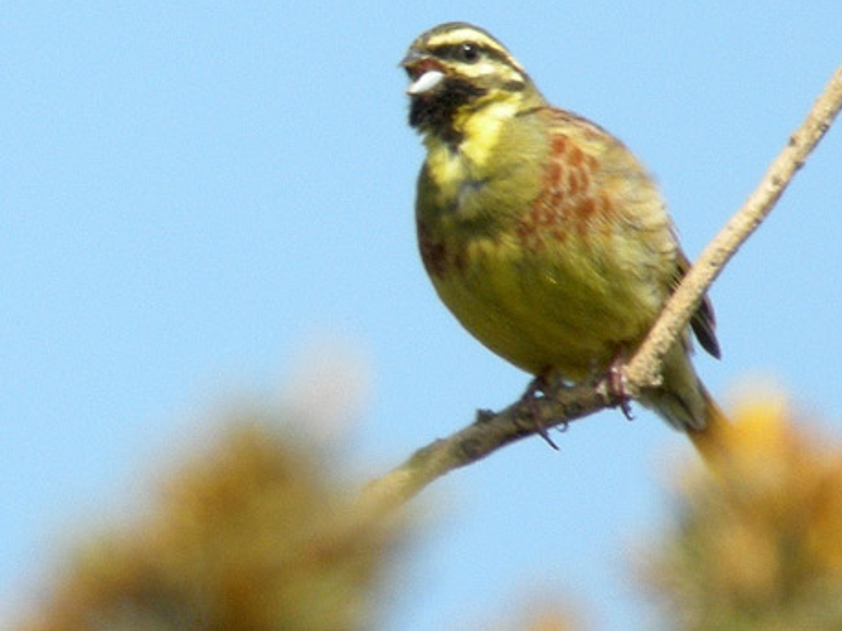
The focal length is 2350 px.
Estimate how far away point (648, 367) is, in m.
0.531
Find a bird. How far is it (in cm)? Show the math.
Pixel: (545, 229)
Edge pixels: (416, 41), (703, 453)
Span in the image = √((703 − 416)² + (453 − 41)²) = 502 px
Physical span ≈ 13.3 cm
Distance from the camera = focal length × physical span ÷ span in the image = 2350 × 13.3 ÷ 502 = 62.3 cm
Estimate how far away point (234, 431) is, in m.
0.308
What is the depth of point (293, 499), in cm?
30.7
